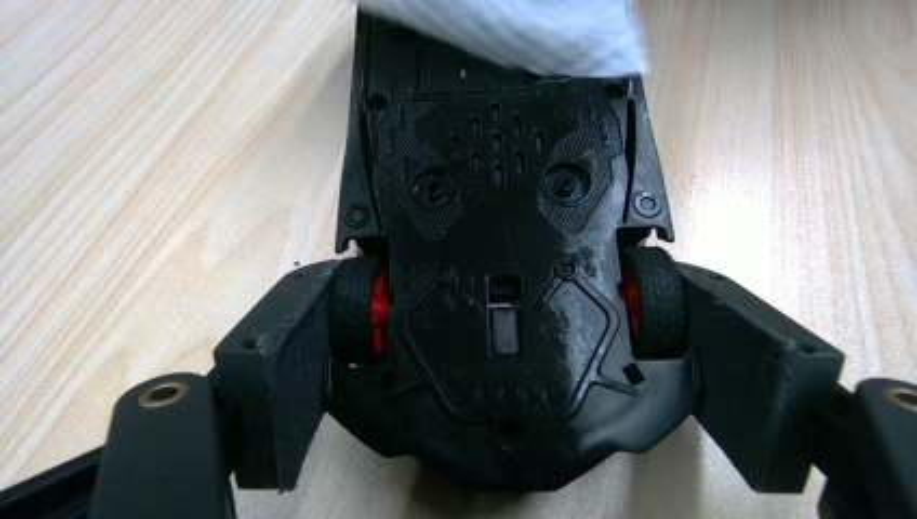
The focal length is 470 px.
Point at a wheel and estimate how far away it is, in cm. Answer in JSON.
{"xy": [652, 284], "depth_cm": 8.2}
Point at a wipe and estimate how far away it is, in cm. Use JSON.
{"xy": [572, 37], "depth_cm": 9.3}
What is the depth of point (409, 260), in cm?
8.5
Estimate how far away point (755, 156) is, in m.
0.13
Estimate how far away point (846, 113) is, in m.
0.13
